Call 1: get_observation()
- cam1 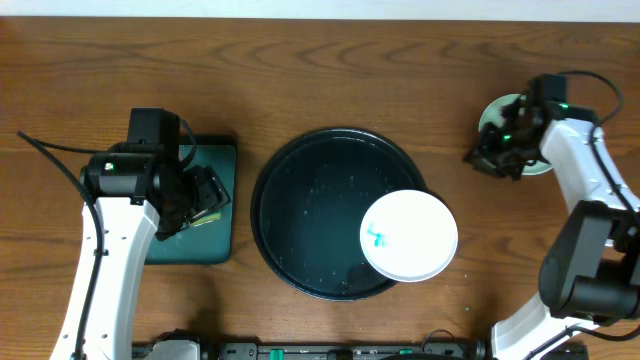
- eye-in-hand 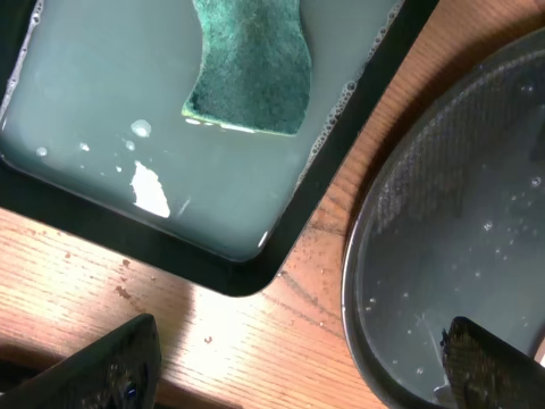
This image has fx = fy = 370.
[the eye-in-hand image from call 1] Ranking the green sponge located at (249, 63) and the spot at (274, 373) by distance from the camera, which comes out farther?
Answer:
spot at (274, 373)
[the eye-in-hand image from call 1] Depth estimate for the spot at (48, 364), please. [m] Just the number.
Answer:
0.284
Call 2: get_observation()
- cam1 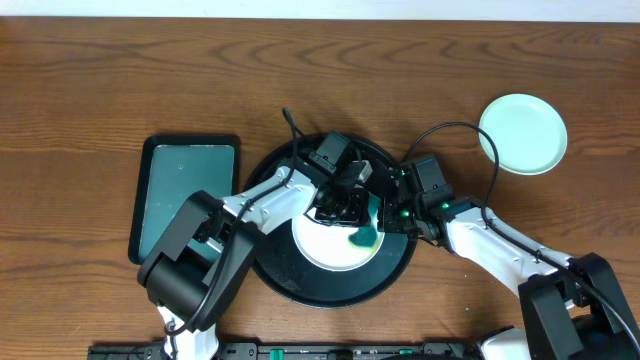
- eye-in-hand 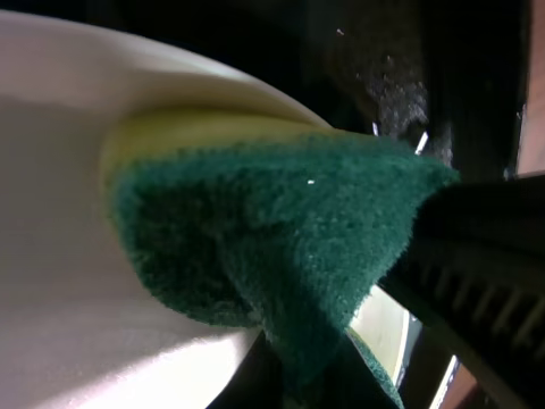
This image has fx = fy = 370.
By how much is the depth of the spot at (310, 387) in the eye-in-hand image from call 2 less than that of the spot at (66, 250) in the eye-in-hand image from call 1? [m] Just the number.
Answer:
0.187
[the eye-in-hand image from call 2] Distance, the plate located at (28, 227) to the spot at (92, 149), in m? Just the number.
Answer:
0.018
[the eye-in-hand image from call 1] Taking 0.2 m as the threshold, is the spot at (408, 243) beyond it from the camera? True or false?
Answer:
True
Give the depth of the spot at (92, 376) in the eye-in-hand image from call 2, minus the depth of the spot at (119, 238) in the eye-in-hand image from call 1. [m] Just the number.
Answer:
-0.144
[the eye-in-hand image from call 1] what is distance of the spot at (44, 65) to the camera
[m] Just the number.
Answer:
0.216
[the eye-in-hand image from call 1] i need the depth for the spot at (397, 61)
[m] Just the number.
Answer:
0.208
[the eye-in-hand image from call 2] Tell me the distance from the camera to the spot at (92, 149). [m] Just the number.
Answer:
0.071
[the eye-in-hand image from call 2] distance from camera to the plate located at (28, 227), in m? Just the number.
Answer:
0.069
